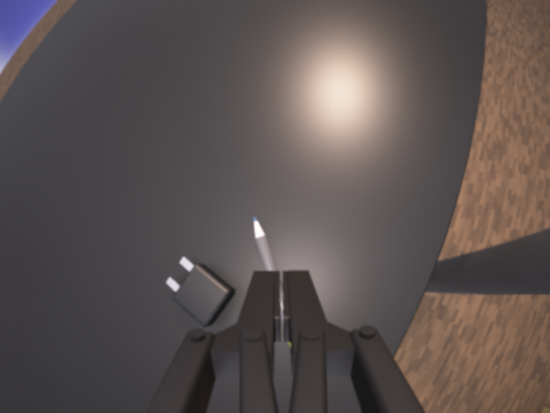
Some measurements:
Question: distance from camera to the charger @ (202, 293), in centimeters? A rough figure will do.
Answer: 22 centimeters

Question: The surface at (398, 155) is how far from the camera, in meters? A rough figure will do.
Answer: 0.24 meters

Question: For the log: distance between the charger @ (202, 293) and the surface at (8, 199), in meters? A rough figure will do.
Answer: 0.40 meters

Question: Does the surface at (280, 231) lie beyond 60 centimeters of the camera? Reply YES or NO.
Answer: NO

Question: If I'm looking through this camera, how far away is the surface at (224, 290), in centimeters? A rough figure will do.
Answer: 21 centimeters

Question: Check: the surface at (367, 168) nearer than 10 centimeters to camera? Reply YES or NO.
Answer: NO

